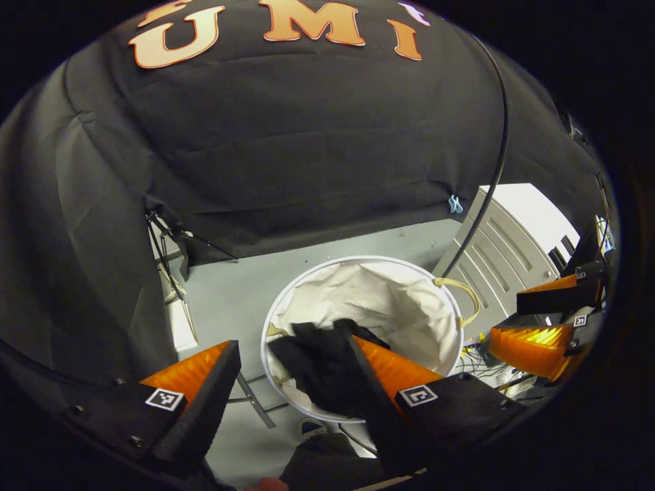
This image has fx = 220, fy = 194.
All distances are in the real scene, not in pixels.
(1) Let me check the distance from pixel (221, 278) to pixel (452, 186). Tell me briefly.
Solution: It comes to 1.375 m.
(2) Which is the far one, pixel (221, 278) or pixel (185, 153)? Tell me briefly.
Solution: Pixel (221, 278) is more distant.
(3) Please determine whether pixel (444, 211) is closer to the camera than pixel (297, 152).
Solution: no
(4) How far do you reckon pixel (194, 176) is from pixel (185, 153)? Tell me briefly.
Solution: The distance is about 0.112 m.
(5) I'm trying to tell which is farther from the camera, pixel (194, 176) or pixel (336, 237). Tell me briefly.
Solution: Pixel (336, 237) sits farther back.
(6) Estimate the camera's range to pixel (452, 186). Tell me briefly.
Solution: Somewhere near 1.075 m.
